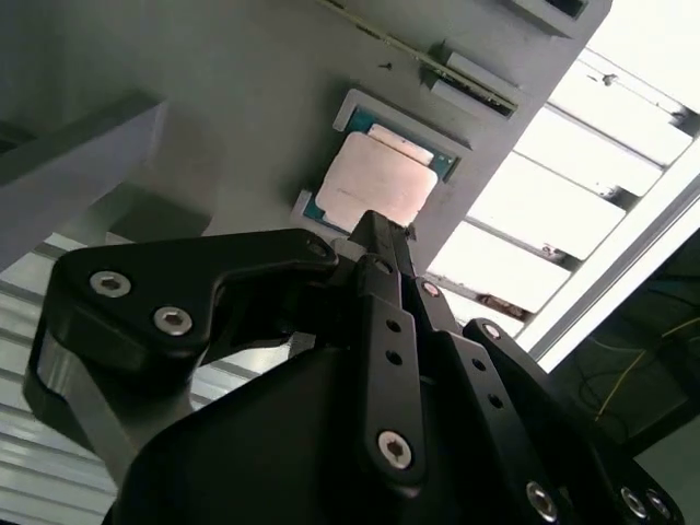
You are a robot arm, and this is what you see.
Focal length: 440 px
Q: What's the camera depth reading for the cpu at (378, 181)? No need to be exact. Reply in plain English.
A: It's roughly 18 cm from the lens.
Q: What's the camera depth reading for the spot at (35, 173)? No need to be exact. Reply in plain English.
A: It's roughly 12 cm from the lens.
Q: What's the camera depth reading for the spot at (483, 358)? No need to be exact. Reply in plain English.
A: It's roughly 10 cm from the lens.
